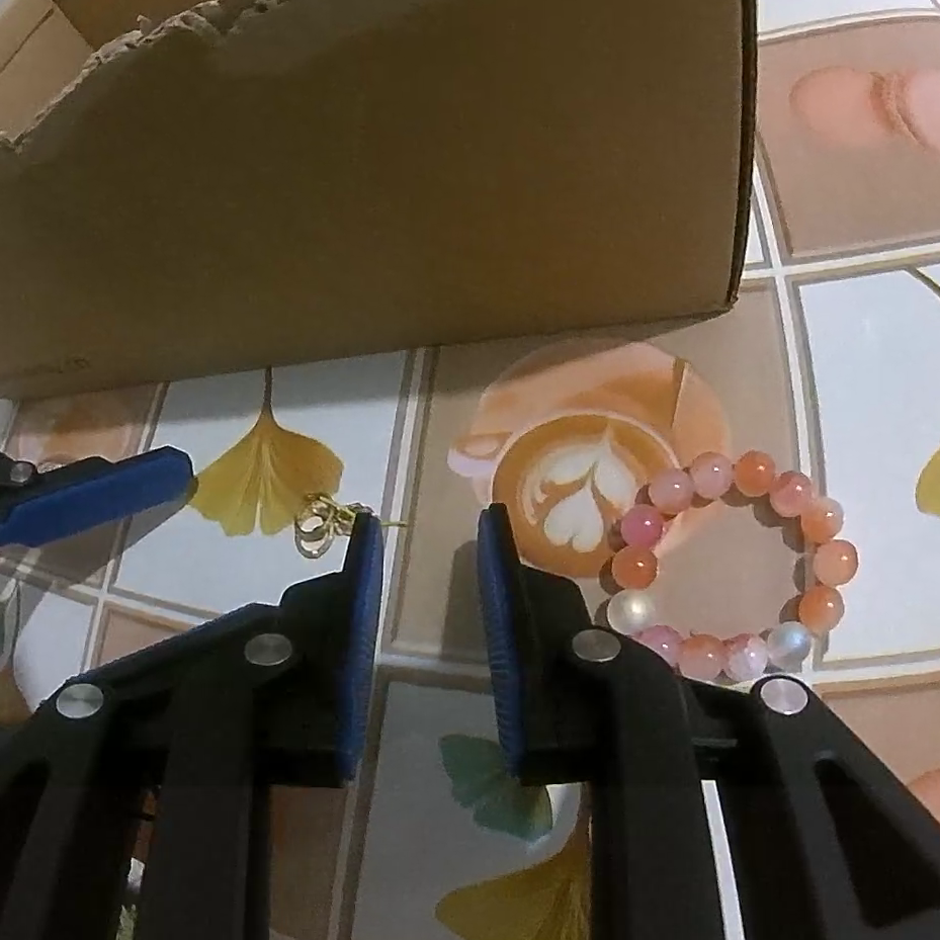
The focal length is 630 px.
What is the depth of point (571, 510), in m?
0.145
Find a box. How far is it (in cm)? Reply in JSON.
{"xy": [381, 167], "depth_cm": 11.5}
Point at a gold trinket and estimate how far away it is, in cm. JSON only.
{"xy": [323, 523], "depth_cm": 16.8}
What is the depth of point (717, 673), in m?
0.113
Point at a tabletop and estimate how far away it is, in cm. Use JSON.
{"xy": [938, 339], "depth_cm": 11.8}
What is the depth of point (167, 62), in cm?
9.1
